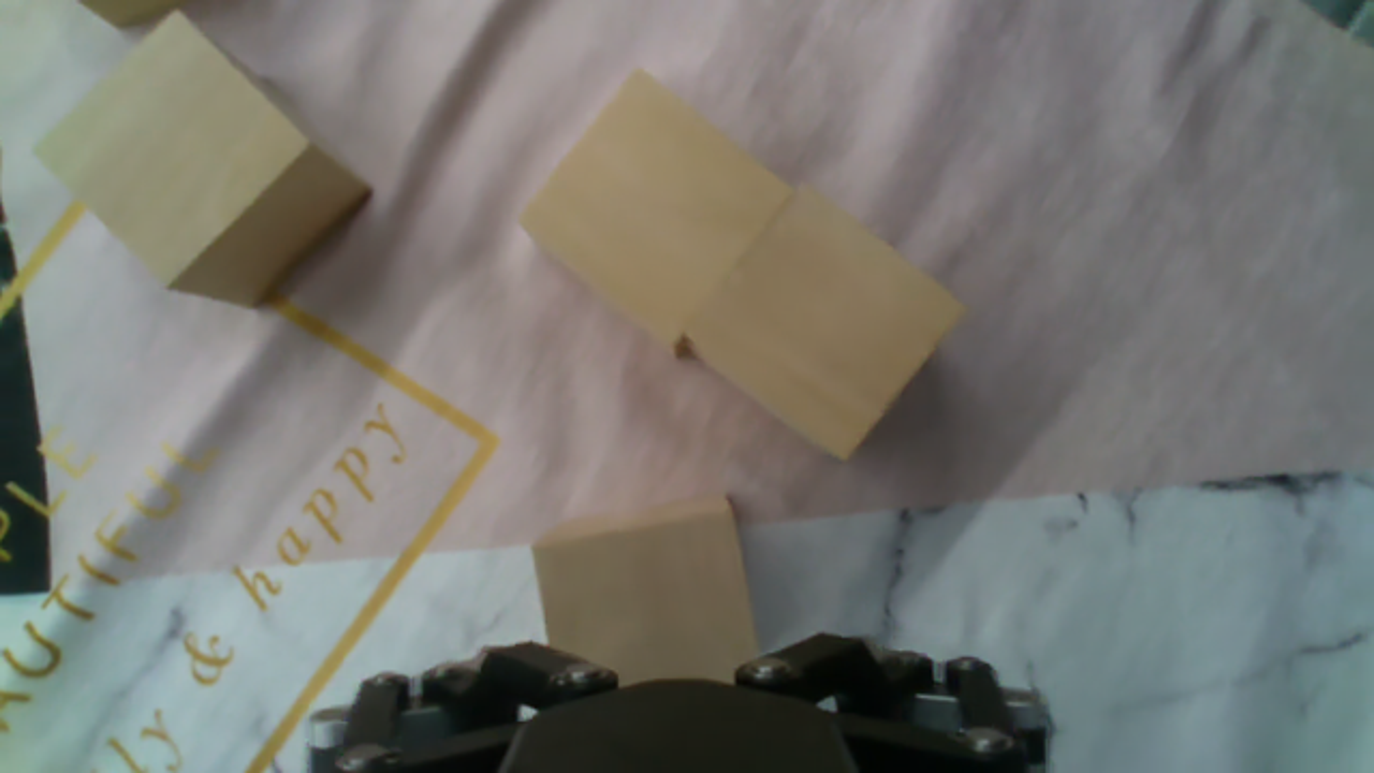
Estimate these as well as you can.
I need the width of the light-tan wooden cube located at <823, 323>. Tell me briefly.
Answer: 6.0 centimeters, roughly.
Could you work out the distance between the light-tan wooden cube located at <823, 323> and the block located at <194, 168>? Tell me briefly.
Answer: I get 18.9 centimeters.
